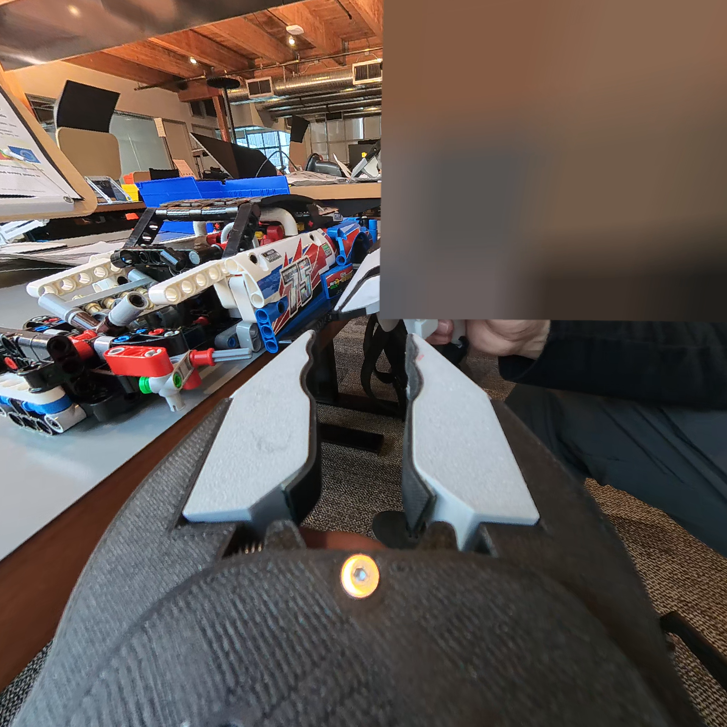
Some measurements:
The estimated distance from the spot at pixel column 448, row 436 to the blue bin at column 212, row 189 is 98.4 cm.
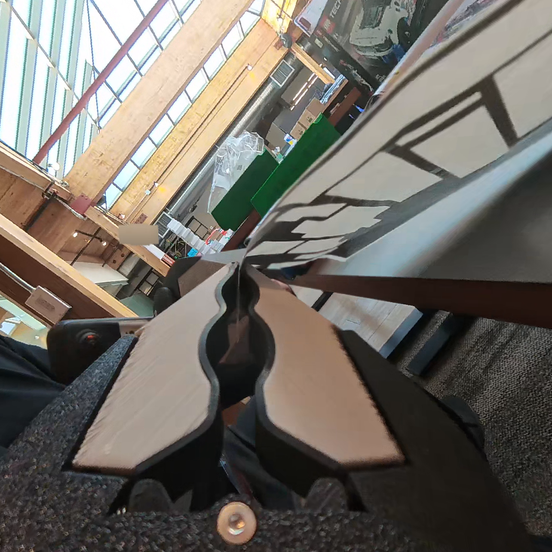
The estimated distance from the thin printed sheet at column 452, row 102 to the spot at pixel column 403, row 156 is 1.8 cm.
